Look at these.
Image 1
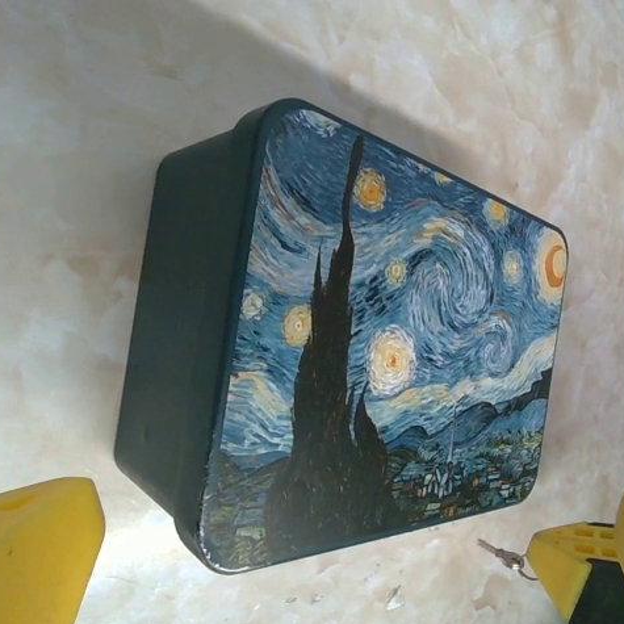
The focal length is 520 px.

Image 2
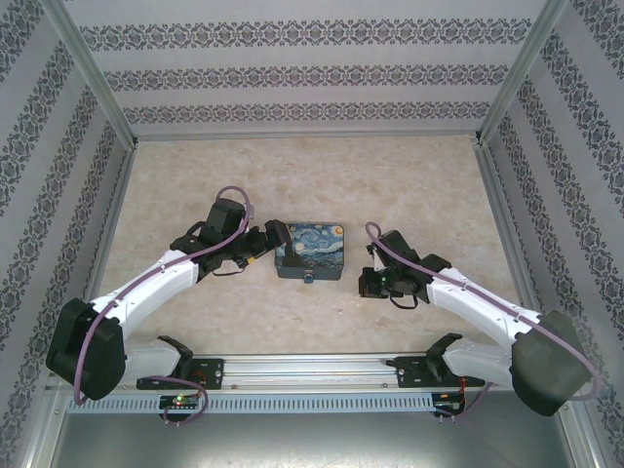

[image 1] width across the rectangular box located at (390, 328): 126 mm
